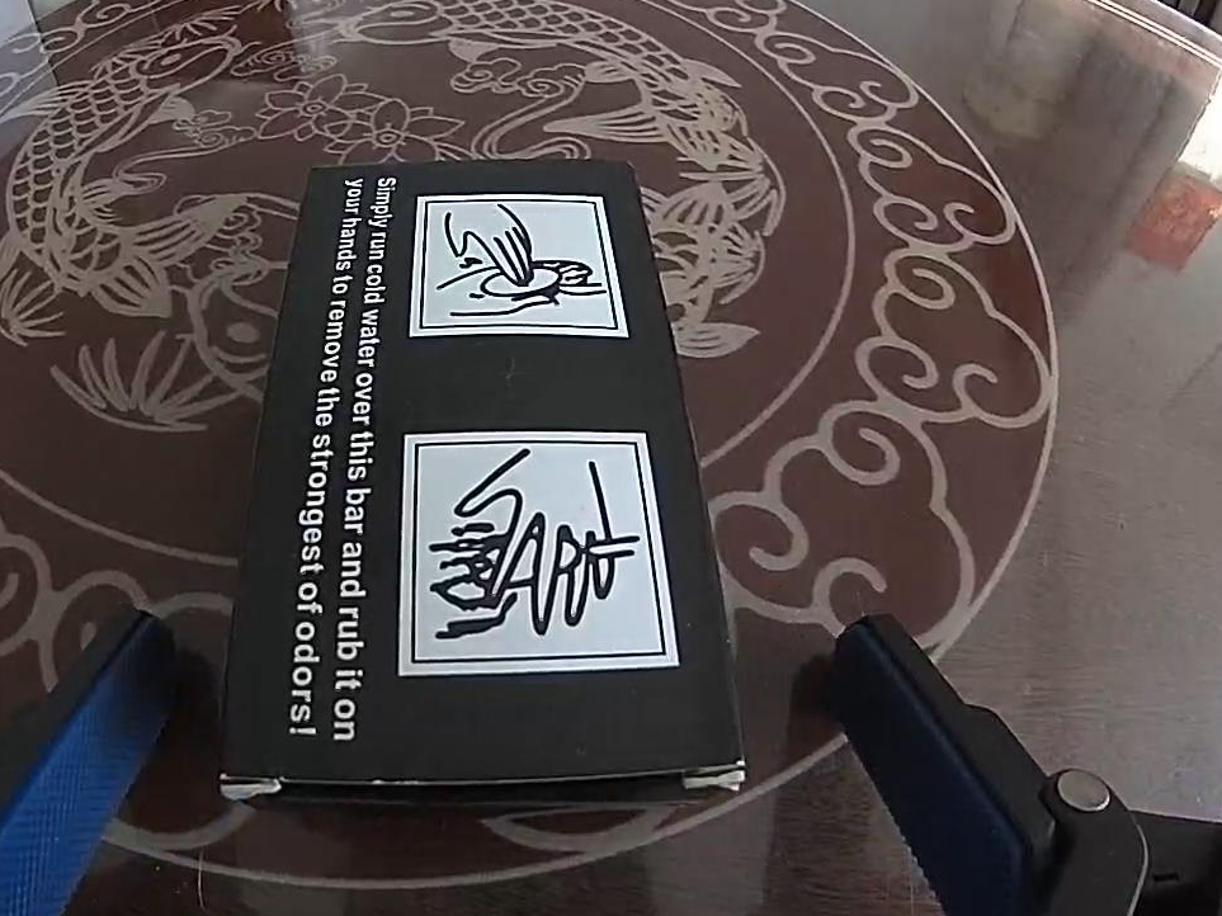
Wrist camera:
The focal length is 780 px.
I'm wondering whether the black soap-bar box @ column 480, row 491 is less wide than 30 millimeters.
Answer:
Nope.
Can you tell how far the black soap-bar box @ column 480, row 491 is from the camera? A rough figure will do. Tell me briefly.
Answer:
About 94 millimeters.
